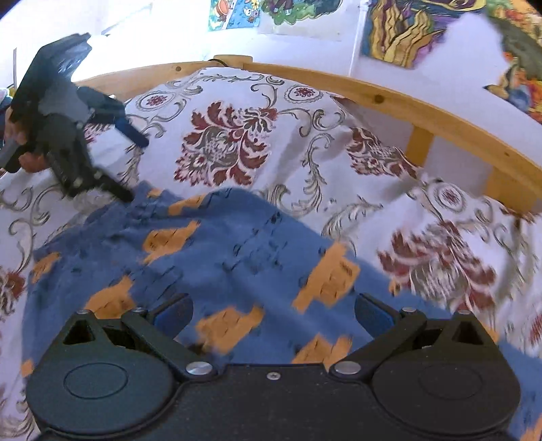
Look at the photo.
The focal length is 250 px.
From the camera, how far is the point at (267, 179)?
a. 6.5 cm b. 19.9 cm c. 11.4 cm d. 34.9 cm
d. 34.9 cm
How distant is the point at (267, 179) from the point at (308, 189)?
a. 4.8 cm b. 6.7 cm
b. 6.7 cm
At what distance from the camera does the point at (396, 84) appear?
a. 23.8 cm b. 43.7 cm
b. 43.7 cm
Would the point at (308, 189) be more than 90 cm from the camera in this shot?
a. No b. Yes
a. No
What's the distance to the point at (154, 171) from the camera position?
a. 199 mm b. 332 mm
b. 332 mm
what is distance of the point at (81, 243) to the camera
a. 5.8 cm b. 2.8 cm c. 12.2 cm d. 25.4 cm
d. 25.4 cm
